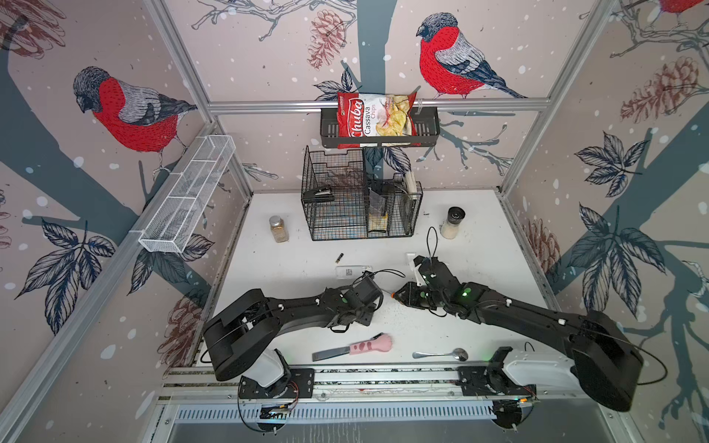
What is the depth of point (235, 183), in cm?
119.1
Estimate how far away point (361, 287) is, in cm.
69.1
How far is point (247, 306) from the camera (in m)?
0.459
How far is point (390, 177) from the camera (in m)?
1.224
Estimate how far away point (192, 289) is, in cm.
88.7
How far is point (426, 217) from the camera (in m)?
1.137
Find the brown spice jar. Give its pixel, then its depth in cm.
(277, 226), 99.2 cm
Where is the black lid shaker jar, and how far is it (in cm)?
(450, 229), 103.7 cm
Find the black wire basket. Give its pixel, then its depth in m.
(335, 197), 0.895 m
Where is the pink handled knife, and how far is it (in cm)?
(381, 342), 80.1 cm
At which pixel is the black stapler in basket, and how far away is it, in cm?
(317, 195), 91.1 cm
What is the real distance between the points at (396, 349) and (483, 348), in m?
0.262
